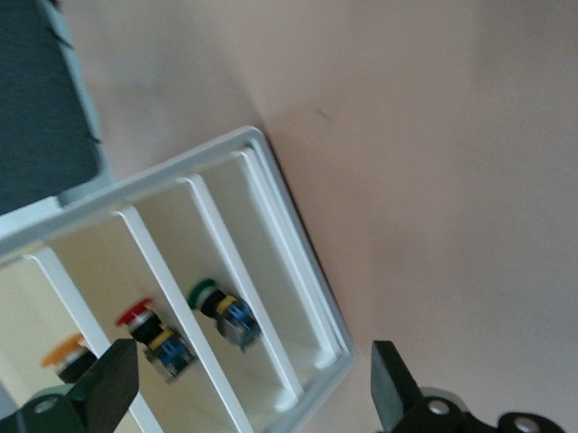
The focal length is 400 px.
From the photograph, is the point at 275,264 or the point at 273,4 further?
the point at 275,264

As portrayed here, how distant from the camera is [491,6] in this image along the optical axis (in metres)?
0.225

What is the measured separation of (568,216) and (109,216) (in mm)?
310

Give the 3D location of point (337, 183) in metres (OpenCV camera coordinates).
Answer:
(0.044, -0.030, 0.363)

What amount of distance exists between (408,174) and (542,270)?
112 mm

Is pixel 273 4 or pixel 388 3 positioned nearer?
pixel 388 3

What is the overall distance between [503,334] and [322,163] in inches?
8.00

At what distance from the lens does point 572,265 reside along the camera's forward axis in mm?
256

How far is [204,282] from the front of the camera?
1.340 feet

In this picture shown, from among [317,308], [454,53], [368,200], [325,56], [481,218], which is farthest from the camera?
[317,308]

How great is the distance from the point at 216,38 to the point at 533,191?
12.15 inches

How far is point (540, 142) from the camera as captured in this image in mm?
239

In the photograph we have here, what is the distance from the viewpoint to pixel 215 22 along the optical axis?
0.379 m

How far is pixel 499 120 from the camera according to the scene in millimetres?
248

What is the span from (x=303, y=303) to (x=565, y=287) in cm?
24.7

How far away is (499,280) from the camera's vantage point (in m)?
0.295

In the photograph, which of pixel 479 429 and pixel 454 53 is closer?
pixel 479 429

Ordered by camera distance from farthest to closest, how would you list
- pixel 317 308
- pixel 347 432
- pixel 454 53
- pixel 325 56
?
pixel 347 432, pixel 317 308, pixel 325 56, pixel 454 53

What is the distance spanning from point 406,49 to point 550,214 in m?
0.142

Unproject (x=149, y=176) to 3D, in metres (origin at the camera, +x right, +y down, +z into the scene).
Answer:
(-0.111, -0.032, 0.312)

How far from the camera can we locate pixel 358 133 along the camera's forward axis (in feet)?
1.063

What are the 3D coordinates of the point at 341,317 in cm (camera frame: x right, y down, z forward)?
(5.8, 11.3, 44.4)

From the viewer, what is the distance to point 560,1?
20.5cm
